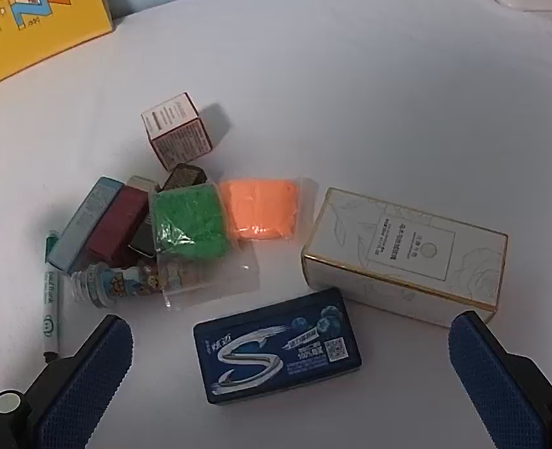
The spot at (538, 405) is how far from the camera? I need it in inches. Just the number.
2.5
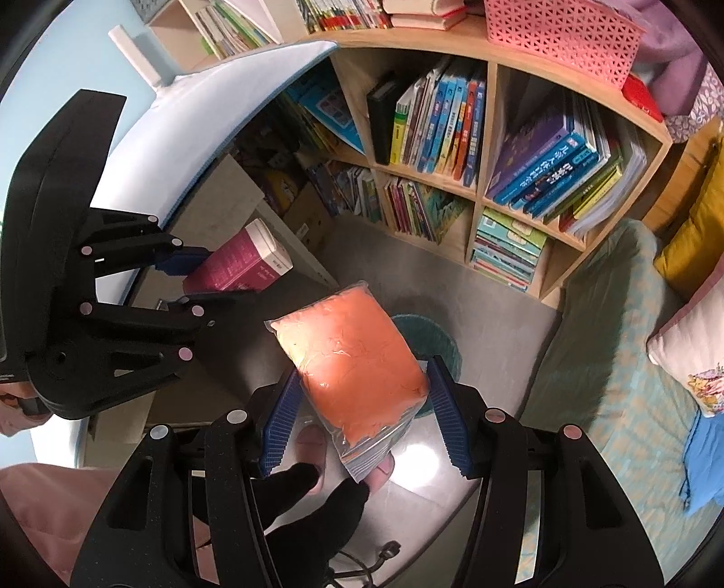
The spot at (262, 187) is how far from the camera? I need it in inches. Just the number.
29.3
